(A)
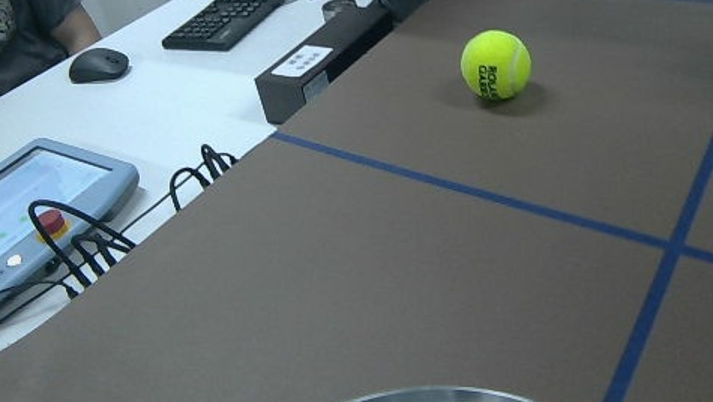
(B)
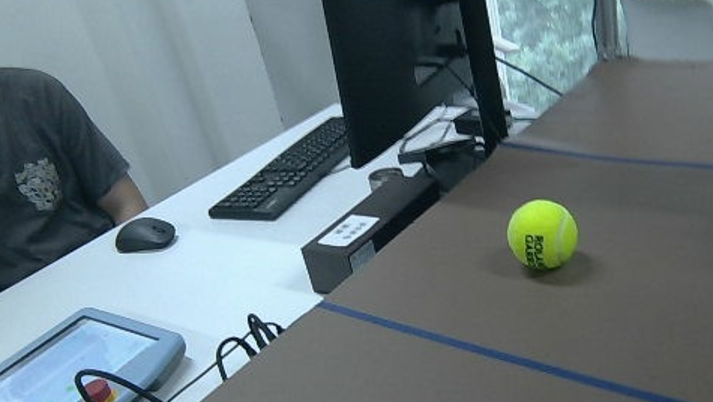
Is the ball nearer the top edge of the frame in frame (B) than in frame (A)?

no

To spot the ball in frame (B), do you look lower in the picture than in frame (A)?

yes

